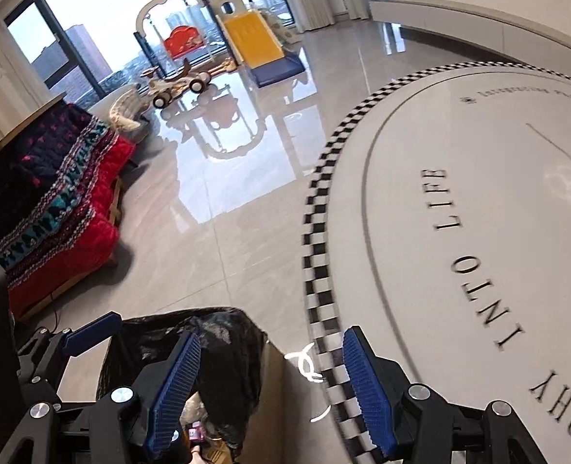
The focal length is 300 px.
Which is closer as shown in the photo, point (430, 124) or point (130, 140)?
point (430, 124)

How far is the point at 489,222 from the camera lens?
21.0 centimetres

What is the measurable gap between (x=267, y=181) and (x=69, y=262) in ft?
2.583

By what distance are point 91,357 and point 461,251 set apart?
1041 mm

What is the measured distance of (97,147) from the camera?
1224 millimetres

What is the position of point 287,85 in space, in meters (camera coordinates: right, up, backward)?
(0.022, 0.911, -1.707)

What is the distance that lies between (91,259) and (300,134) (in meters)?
0.957

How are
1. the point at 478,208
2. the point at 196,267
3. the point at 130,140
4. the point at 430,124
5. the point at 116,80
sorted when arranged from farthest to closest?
the point at 116,80
the point at 130,140
the point at 196,267
the point at 430,124
the point at 478,208

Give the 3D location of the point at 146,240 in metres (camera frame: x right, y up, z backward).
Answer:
(-0.536, -0.027, -1.074)

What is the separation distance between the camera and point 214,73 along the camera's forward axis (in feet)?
8.229

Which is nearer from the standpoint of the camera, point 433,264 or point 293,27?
point 433,264

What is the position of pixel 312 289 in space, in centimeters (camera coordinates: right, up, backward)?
(2.0, -4.3, -22.2)

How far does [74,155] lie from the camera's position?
996 millimetres

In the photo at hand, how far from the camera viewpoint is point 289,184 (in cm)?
101.5

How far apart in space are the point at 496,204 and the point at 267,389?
1.452 ft

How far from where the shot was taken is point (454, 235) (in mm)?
214

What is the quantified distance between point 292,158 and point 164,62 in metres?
2.151

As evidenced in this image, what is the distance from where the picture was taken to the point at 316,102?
1414 millimetres

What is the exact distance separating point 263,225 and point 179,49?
7.926 feet

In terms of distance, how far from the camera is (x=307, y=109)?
138.2 centimetres

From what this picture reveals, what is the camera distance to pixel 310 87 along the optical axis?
1582mm

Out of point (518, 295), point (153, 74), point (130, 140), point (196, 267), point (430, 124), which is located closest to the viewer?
point (518, 295)
